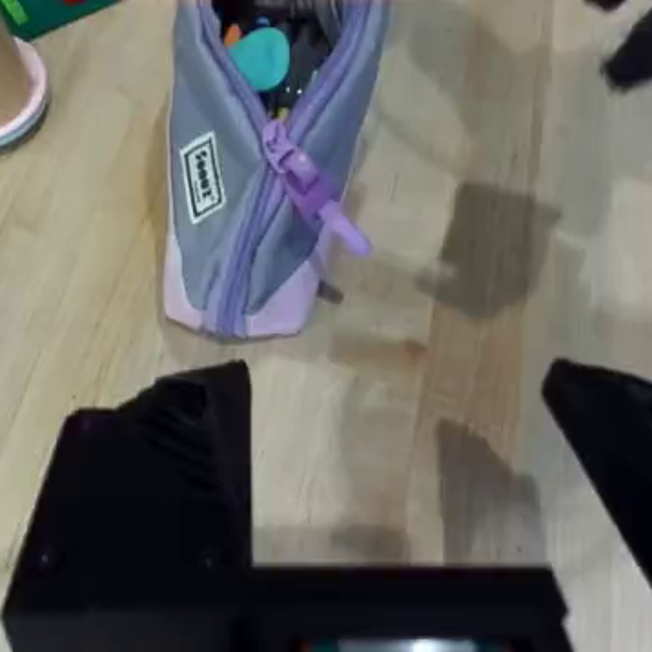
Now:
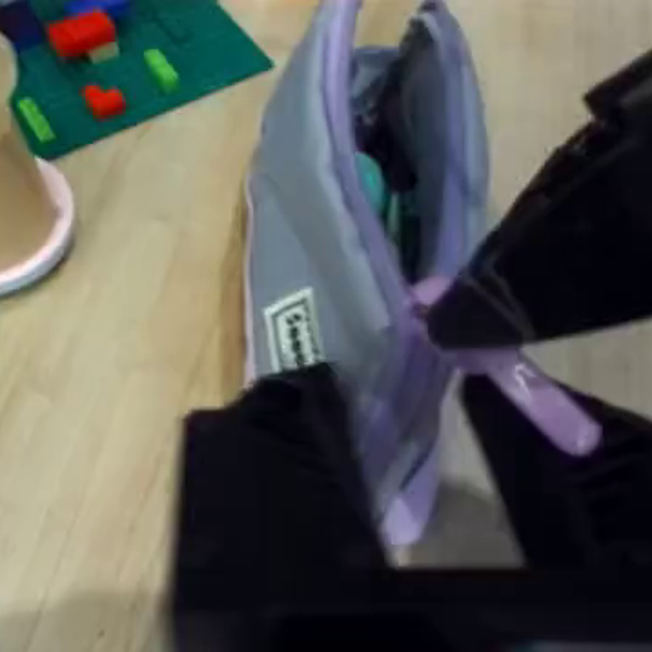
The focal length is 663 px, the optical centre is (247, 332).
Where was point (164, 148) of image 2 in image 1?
[124, 30]
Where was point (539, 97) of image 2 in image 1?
out of view
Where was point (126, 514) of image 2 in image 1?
[92, 316]
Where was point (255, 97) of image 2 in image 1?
out of view
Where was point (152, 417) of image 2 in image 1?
[112, 246]
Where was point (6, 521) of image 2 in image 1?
out of view
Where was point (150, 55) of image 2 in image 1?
out of view
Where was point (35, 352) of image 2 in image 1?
[18, 197]
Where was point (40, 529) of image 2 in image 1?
[26, 326]
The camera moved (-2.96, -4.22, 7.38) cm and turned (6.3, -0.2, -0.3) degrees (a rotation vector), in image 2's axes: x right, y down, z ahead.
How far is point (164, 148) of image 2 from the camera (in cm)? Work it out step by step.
Same point in image 1: (124, 30)
Lens distortion: small
With the camera's turn undone = (124, 30) rotated by (-6.3, 0.2, 0.3) degrees = (133, 114)
Shift in y = 114 − 148 = -34 px
Pixels from centre = 114 − 332 = -218 px
Depth = (focal length × move down − pixels from centre × move ahead) / shift = (663 × (-4.22) − (-218) × 7.38) / (-34) = (-2797.86 − (-1608.84)) / (-34) = -1189.02 / (-34) = 35.0 cm
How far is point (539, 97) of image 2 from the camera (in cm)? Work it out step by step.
Same point in image 1: out of view, so can't triangulate
Depth ≈ 36.7 cm
